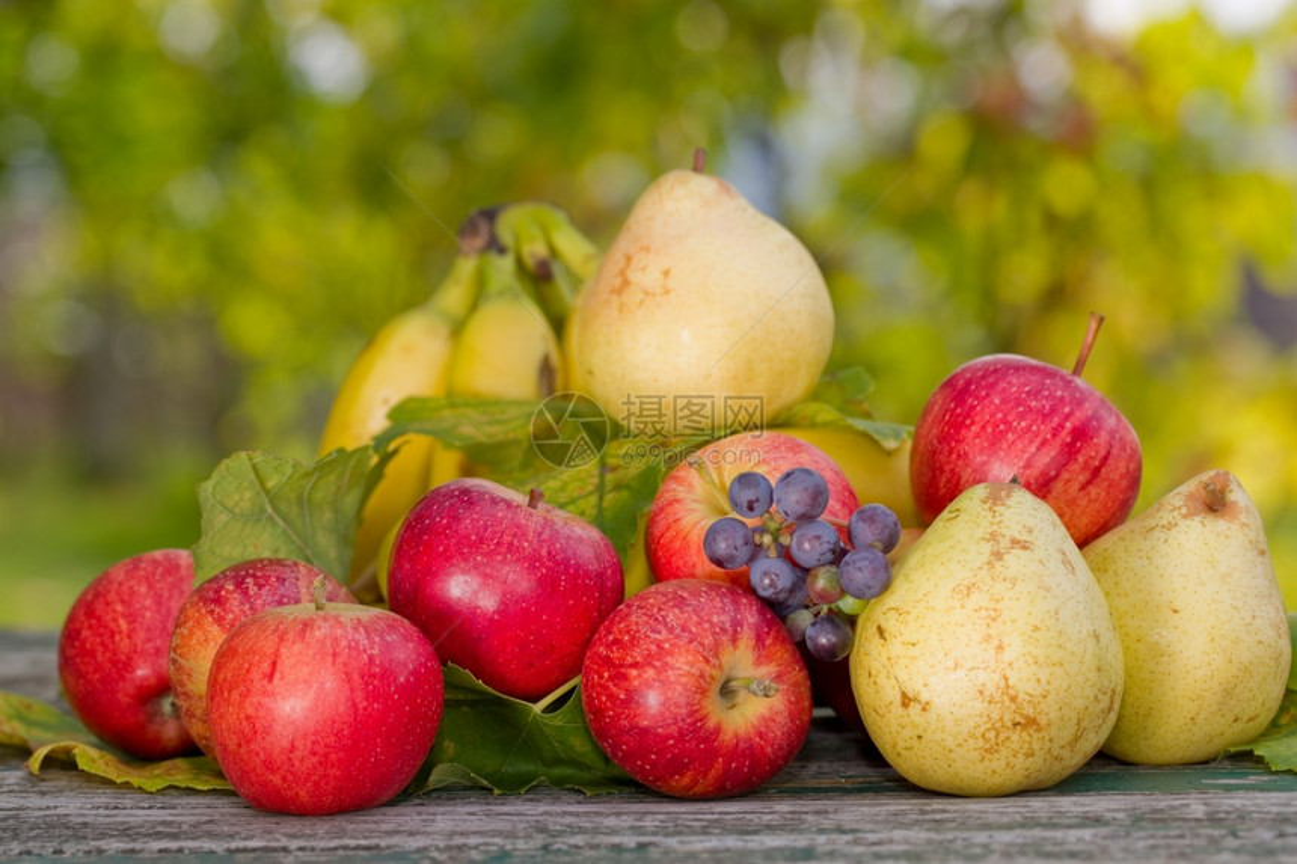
How far should the jaws open to grab the green pear @ (990, 652)?

I'd put it at 86 mm.

How wide should I open the fingers to get around the banana @ (394, 382)?

Maybe 40 mm.

Find the true width of the bunch of grapes @ (804, 555).

52 mm wide.

The red apple @ (502, 584) less wide than 27 mm? Answer yes or no.

No.

How far off is the red apple @ (502, 584) from whoever took this picture?

Approximately 542 mm.

Next, the distance between the green pear @ (990, 652) and the banana @ (394, 382).

Approximately 297 mm.

checking depth order, the bunch of grapes @ (804, 555) or the banana @ (394, 382) nearer the camera?

Should be the bunch of grapes.

